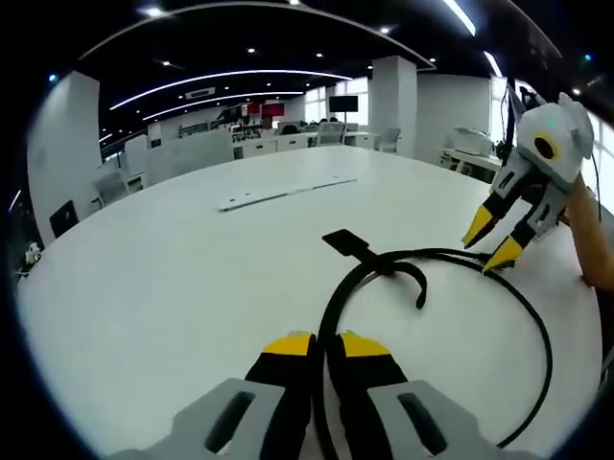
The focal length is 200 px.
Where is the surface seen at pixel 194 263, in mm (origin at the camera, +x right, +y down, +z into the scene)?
(-141, 29, 191)

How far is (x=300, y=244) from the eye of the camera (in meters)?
0.219

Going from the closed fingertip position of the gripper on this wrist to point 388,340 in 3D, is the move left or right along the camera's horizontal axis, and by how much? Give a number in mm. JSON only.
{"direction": "right", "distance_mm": 47}

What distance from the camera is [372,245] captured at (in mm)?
214

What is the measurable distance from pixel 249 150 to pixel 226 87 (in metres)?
4.788

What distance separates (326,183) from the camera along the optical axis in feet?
1.336

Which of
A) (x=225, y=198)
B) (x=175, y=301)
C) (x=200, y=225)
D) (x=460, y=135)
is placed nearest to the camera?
(x=175, y=301)

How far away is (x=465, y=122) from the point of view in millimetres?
2967

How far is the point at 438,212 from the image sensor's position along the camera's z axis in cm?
28.9

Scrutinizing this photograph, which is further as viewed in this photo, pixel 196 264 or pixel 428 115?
pixel 428 115

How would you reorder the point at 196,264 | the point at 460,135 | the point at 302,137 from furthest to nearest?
the point at 302,137
the point at 460,135
the point at 196,264

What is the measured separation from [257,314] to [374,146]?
3354 mm

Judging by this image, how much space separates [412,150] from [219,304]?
14.705ft

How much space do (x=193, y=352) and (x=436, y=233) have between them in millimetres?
285

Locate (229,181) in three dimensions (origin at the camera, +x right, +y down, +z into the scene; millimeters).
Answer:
(-243, -146, 483)

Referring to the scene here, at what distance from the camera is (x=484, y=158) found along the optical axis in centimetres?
151.6

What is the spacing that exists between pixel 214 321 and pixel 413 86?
473.2 cm

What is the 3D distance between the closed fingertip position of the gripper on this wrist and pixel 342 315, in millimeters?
24

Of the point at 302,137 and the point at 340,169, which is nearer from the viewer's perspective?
the point at 340,169

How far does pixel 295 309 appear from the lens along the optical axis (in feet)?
0.476

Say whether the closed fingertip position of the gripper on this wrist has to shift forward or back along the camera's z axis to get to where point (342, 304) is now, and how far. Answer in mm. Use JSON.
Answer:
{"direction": "forward", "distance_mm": 20}

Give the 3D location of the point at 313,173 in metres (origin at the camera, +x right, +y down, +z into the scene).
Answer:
(-0.021, -0.156, 0.484)

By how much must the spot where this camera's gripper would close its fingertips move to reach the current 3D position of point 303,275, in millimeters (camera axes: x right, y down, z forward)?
(-13, -16, 53)

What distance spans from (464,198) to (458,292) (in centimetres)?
30.6

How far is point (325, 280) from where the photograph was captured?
17.2cm

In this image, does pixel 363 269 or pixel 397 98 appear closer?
pixel 363 269

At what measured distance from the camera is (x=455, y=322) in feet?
0.396
